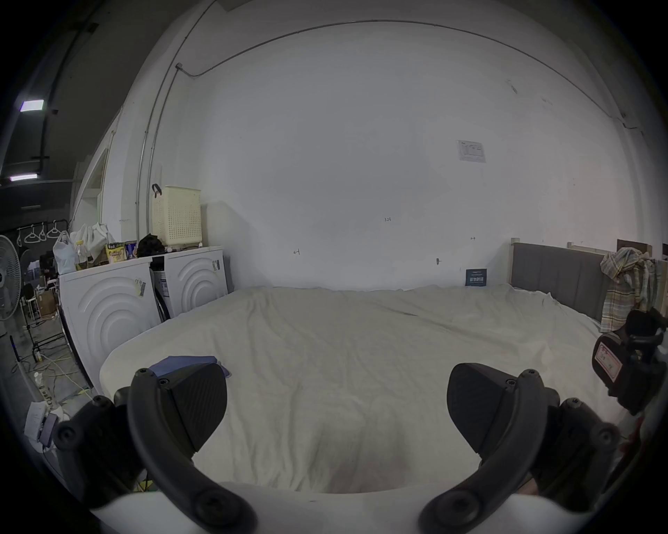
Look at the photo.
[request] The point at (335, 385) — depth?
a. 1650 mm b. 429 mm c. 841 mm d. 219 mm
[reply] b.
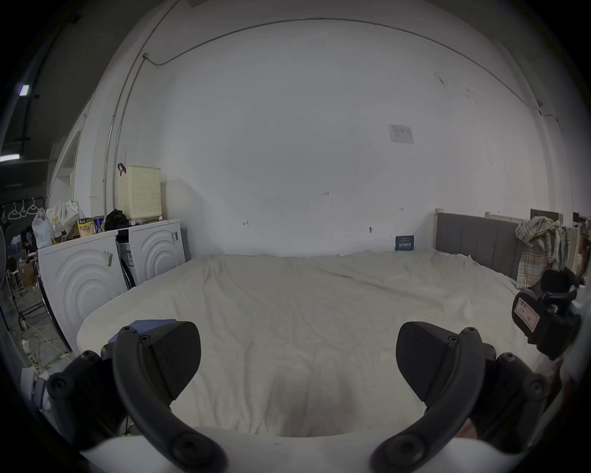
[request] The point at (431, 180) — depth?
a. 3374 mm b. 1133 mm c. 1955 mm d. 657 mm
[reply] b.
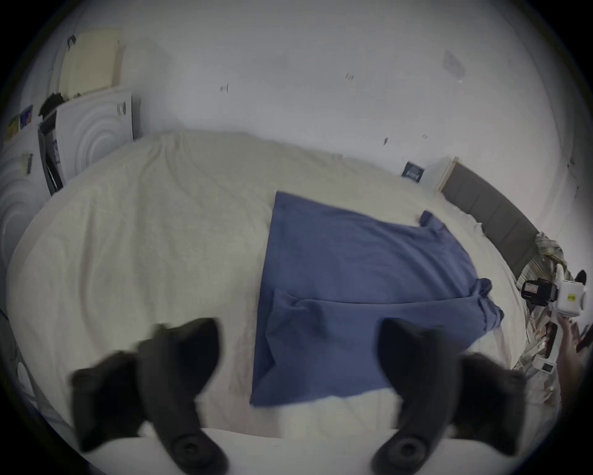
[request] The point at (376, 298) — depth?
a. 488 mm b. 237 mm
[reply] b.
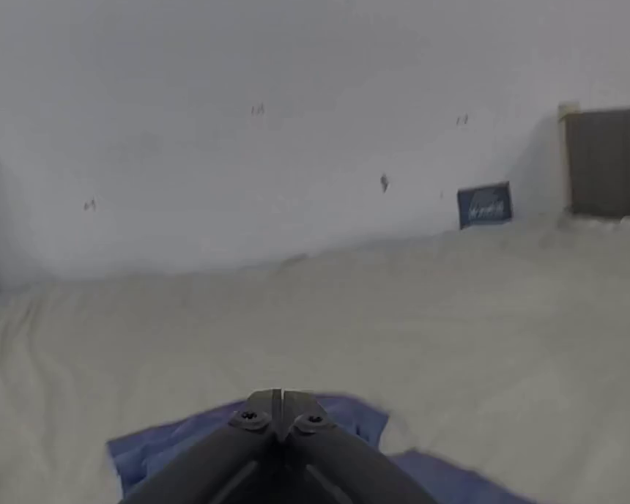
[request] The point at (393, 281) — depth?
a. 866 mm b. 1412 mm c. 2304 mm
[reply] a.
